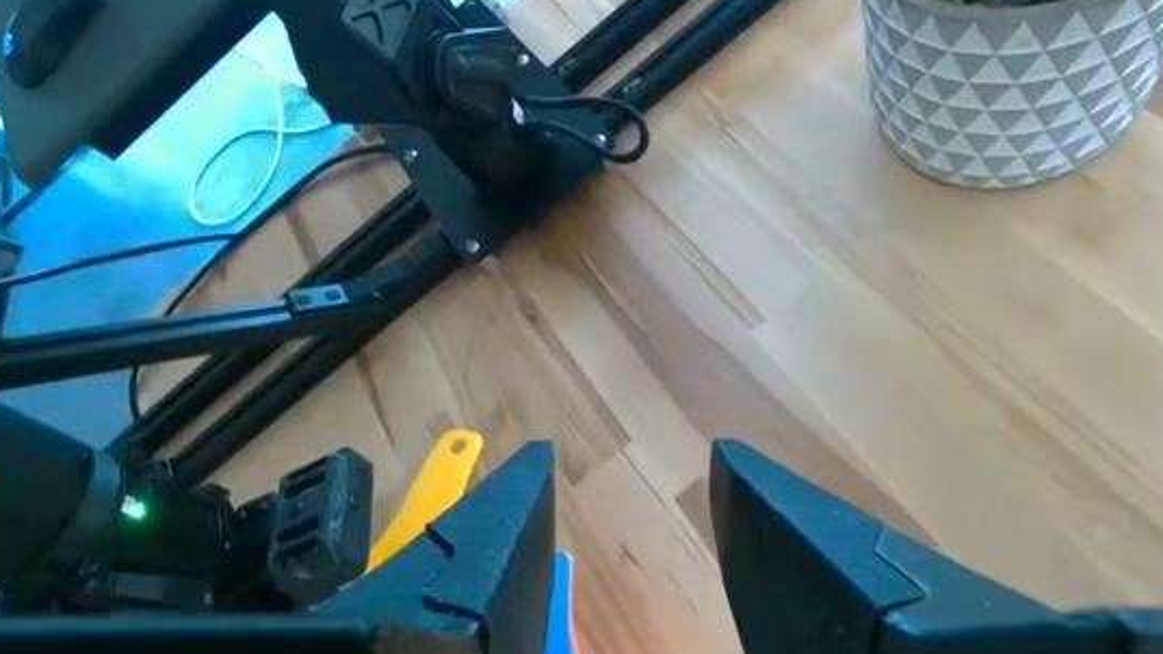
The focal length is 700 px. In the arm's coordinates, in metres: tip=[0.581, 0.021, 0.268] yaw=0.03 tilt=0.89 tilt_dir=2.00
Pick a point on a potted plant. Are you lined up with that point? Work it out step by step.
Potted plant: pixel (1021, 44)
Spot straight below the gripper: (837, 608)
Offset right in the image ≈ 0.110 m
Offset up in the image ≈ 0.195 m
Image right, in the arm's axes = (cos(yaw), sin(yaw)) = (cos(0.03), sin(0.03)) = (1.000, 0.030)
Image up, in the arm's axes = (-sin(yaw), cos(yaw)) = (-0.030, 1.000)
Move = offset right × image right + offset up × image up = 0.110 × (1.000, 0.030) + 0.195 × (-0.030, 1.000) = (0.104, 0.198) m
Goal = tip + move = (0.581, 0.021) + (0.104, 0.198) = (0.685, 0.219) m
Distance to move = √(0.104² + 0.198²) = 0.224 m
Lined up (within 0.02 m)? 0.224 ≥ 0.02, so no
